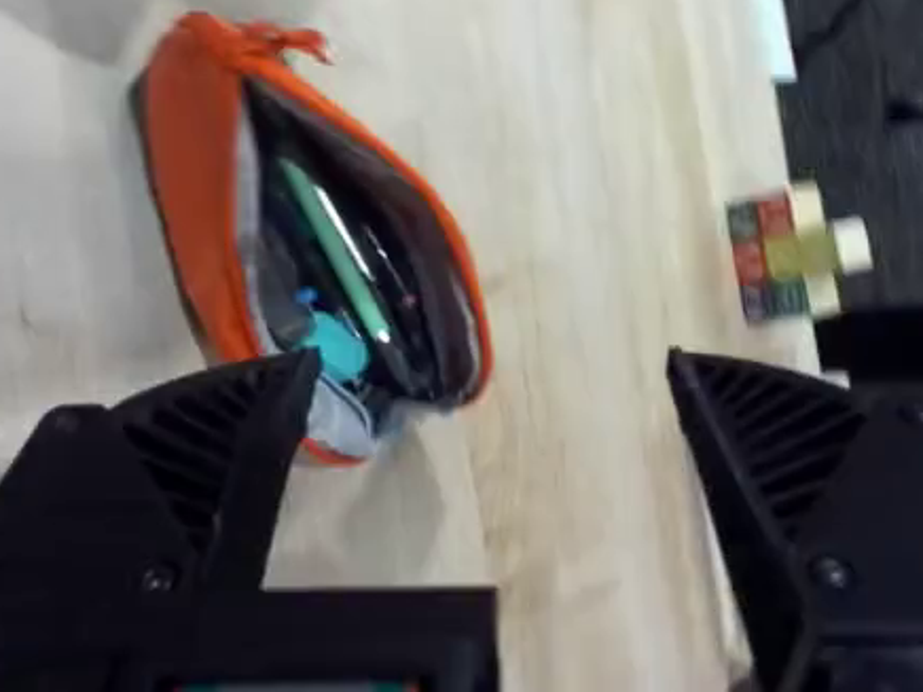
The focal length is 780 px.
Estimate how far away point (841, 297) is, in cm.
206.5
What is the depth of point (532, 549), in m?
0.476
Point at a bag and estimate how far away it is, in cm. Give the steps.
Position in the image: (316, 240)
Edges: (159, 45), (419, 402)
Size in the image = sqrt((419 - 159)**2 + (402 - 45)**2) = 442 px
True size ~ 20.8 cm
Depth = focal length * true size / size in the image = 780 * 20.8 / 442 = 36.7 cm
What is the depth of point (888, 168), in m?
2.211
